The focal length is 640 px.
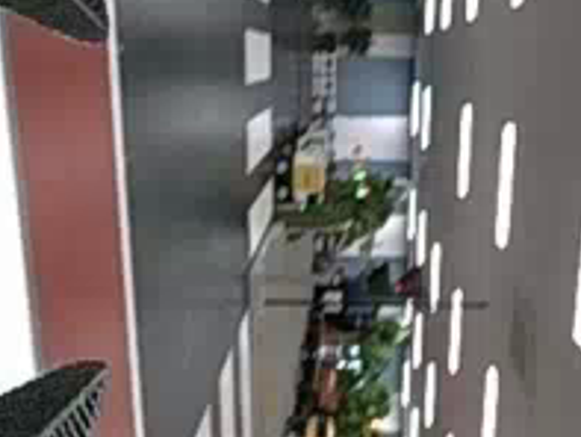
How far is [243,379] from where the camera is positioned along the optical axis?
6.415m

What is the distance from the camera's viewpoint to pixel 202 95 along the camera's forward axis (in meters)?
4.811

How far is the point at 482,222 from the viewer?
7694mm

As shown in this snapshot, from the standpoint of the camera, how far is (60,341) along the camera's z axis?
2.672m

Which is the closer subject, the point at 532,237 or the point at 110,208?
the point at 110,208

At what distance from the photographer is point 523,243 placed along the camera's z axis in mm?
5853

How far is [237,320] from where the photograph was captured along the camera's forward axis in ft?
20.639

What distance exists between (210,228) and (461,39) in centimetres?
566.8

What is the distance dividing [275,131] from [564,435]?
564.4 centimetres

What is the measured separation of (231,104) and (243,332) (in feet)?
7.494

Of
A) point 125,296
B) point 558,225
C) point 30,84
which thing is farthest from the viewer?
point 558,225

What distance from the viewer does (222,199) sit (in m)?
5.558

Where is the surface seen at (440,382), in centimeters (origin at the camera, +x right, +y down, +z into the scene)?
(253.6, 274.7, 1057.8)

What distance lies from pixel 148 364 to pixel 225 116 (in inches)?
104.10

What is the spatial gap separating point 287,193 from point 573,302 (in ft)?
17.527

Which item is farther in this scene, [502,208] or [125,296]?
[502,208]

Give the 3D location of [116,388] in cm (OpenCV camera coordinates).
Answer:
(-83.3, 82.3, 323.2)

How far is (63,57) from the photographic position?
259.1 cm

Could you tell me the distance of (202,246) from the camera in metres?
4.875

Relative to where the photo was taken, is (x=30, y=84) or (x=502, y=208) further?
(x=502, y=208)

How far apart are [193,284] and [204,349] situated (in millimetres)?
616

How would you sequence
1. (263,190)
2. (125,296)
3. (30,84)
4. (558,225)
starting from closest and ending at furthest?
1. (30,84)
2. (125,296)
3. (558,225)
4. (263,190)

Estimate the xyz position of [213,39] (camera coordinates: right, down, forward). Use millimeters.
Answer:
(-597, -1424, 5149)
